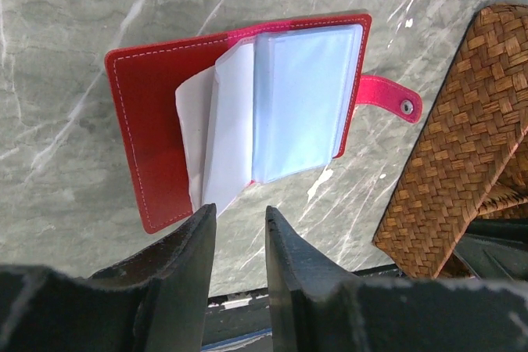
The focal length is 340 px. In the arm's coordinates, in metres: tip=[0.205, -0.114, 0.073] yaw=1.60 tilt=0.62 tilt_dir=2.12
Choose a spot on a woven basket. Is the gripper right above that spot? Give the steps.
Woven basket: pixel (495, 162)
Where the gripper would land: (185, 148)
Offset right in the picture ≈ 0.214 m
Offset up in the picture ≈ -0.036 m
Picture right, in the arm's axes = (cos(yaw), sin(yaw)) = (cos(1.60), sin(1.60)) = (-0.029, 1.000)
Picture up, in the arm's axes = (-sin(yaw), cos(yaw)) = (-1.000, -0.029)
Move = offset right × picture right + offset up × picture up = 0.214 × (-0.029, 1.000) + (-0.036) × (-1.000, -0.029) = (0.030, 0.215) m
New position = tip + move = (0.205, -0.114) + (0.030, 0.215) = (0.235, 0.101) m
Distance to move = √(0.030² + 0.215²) = 0.217 m
Lined up (within 0.02 m)? 0.217 ≥ 0.02, so no
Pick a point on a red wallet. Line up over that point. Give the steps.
Red wallet: pixel (148, 69)
Where the gripper would land: (185, 148)
Offset right in the picture ≈ -0.015 m
Offset up in the picture ≈ 0.049 m
Picture right, in the arm's axes = (cos(yaw), sin(yaw)) = (cos(1.60), sin(1.60)) = (-0.029, 1.000)
Picture up, in the arm's axes = (-sin(yaw), cos(yaw)) = (-1.000, -0.029)
Move = offset right × picture right + offset up × picture up = -0.015 × (-0.029, 1.000) + 0.049 × (-1.000, -0.029) = (-0.049, -0.016) m
New position = tip + move = (0.205, -0.114) + (-0.049, -0.016) = (0.156, -0.130) m
Distance to move = √((-0.049)² + (-0.016)²) = 0.052 m
Lined up before the move (within 0.02 m)? 0.052 ≥ 0.02, so no
